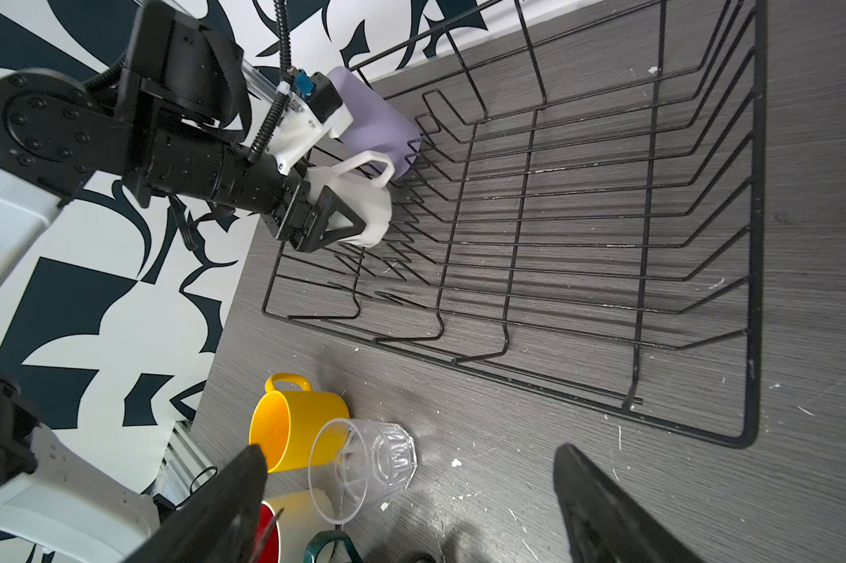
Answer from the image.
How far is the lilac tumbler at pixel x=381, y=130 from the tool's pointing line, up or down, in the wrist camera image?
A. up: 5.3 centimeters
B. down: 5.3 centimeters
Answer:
A. up: 5.3 centimeters
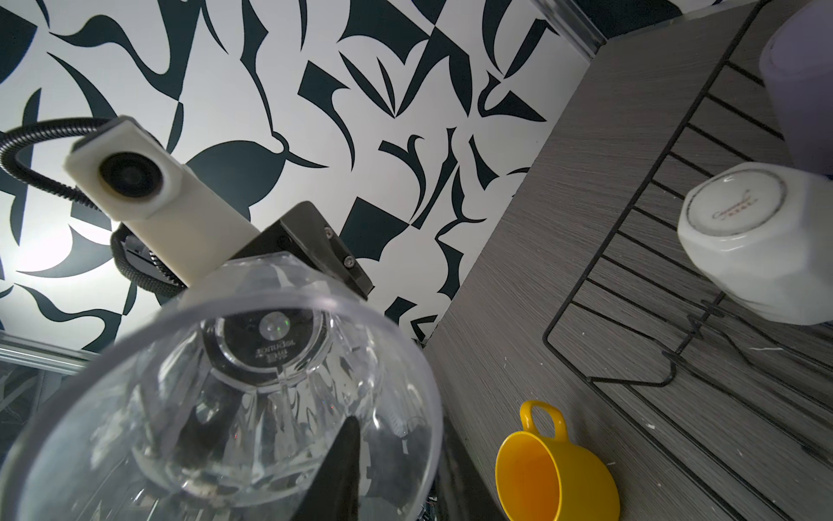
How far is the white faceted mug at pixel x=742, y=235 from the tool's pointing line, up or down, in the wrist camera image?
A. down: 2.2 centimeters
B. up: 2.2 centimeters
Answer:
B. up: 2.2 centimeters
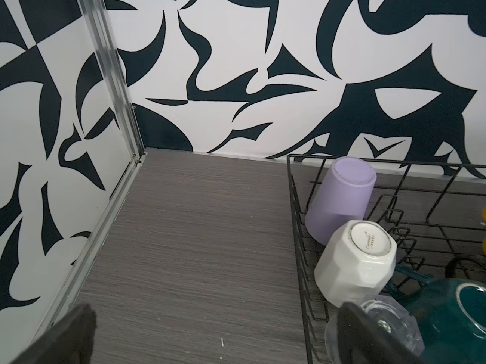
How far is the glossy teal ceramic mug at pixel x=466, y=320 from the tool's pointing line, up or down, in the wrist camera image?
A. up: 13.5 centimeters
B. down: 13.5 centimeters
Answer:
B. down: 13.5 centimeters
